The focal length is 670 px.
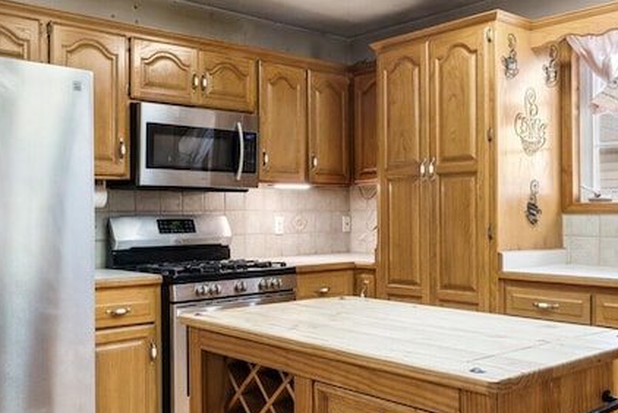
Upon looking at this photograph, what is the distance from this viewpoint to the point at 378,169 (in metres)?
3.95

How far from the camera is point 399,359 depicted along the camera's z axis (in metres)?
1.41

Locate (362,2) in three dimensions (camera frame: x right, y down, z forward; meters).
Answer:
(0.32, -1.24, 4.10)

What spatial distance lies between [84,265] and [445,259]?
6.23 feet

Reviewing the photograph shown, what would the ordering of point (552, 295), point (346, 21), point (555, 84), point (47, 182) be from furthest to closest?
point (346, 21) → point (555, 84) → point (552, 295) → point (47, 182)

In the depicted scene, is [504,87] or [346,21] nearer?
[504,87]

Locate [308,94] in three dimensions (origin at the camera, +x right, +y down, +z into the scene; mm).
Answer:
(-7, -705, 4224)

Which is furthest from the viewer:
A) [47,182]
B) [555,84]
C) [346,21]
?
[346,21]

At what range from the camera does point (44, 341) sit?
8.11ft

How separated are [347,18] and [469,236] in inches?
69.5

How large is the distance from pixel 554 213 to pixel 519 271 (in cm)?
59

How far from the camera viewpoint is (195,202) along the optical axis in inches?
156

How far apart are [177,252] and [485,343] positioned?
8.13ft

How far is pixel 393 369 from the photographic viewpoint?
1.40m

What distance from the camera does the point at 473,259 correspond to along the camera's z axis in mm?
3455

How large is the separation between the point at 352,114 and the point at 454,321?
110 inches

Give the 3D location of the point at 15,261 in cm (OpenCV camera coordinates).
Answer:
(-108, 20, 240)

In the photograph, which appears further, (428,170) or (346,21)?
(346,21)

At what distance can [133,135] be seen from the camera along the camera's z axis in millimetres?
3365

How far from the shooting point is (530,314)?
10.5 feet

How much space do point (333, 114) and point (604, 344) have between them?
3.03 metres

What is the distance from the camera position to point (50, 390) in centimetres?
249

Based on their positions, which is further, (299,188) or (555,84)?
(299,188)
